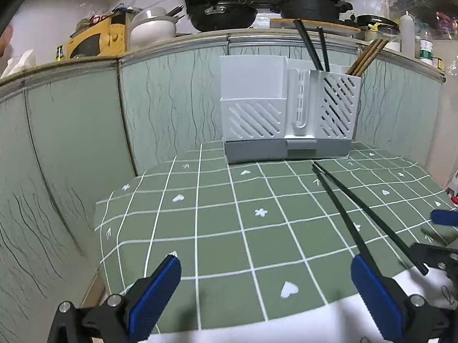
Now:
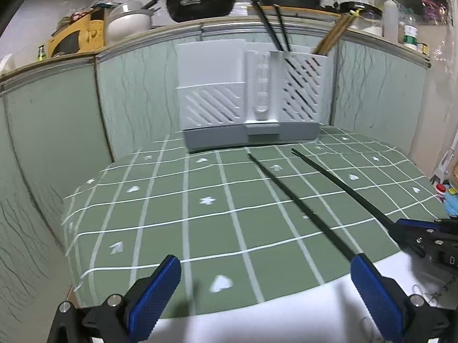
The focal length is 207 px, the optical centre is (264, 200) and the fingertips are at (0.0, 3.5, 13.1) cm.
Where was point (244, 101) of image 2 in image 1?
[285, 117]
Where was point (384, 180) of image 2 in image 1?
[411, 195]
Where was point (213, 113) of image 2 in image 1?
[254, 127]
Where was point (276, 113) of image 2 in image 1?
[313, 129]
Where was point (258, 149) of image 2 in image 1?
[296, 163]
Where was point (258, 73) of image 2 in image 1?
[297, 90]
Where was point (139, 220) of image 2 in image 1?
[191, 230]
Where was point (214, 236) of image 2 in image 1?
[270, 247]
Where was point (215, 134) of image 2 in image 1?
[256, 147]
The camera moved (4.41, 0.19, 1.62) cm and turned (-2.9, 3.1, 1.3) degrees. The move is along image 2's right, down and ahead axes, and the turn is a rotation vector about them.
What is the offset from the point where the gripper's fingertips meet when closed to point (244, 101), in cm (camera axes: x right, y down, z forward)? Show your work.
Match in image 1: (285, 117)
Lens distortion: too large to triangulate
Depth ≈ 29.4 cm
Right of the camera ≈ -3.2 cm
Down from the camera ≈ -15.4 cm
Offset = (right, down, depth) − fingertips = (-3.2, -15.4, 29.4) − (0.0, 3.5, 13.1) = (-3.2, -18.9, 16.3) cm
Between the fingers? no
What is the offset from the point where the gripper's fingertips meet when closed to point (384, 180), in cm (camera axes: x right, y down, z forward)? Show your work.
Match in image 1: (411, 195)
Lens distortion: too large to triangulate
Depth ≈ 27.0 cm
Right of the camera ≈ 17.9 cm
Down from the camera ≈ -3.0 cm
Offset = (right, down, depth) − fingertips = (17.9, -3.0, 27.0) − (0.0, 3.5, 13.1) = (17.9, -6.5, 13.9) cm
Between the fingers? no
